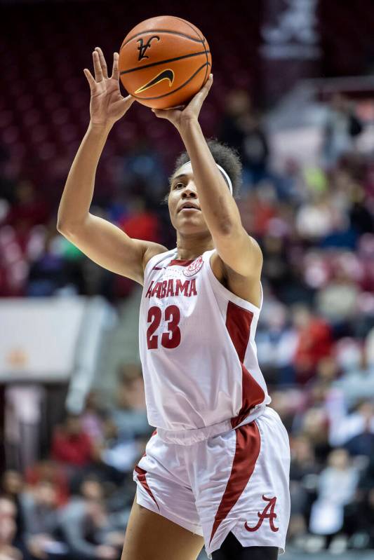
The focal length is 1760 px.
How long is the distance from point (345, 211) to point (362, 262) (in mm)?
1417

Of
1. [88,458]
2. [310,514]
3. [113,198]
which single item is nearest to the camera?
[310,514]

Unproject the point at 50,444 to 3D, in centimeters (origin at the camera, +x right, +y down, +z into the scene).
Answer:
(-153, 184, 1975)

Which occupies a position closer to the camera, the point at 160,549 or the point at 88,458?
the point at 160,549

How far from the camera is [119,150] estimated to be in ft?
91.6

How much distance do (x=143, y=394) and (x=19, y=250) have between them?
5753 millimetres

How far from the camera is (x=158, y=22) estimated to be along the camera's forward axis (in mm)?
6513

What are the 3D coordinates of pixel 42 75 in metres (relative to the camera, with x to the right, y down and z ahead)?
(-2.61, -3.71, 31.80)

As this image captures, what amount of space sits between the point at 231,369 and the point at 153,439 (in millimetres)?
598

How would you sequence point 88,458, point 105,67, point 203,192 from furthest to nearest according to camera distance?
1. point 88,458
2. point 105,67
3. point 203,192

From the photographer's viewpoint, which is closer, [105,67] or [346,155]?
[105,67]

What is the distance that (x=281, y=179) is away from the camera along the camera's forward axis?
2361 cm

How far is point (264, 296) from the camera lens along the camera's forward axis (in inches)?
765

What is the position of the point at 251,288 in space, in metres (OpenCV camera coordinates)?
(0.23, 0.03, 6.25)

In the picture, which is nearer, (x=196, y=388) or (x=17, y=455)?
(x=196, y=388)

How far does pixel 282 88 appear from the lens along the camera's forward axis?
2746 cm

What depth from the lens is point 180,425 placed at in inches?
248

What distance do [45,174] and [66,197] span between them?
764 inches

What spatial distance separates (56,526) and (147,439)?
1815mm

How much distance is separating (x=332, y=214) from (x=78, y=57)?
1164 centimetres

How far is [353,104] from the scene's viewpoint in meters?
25.5

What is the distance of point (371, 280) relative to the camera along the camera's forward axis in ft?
65.8

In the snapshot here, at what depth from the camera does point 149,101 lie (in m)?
6.43
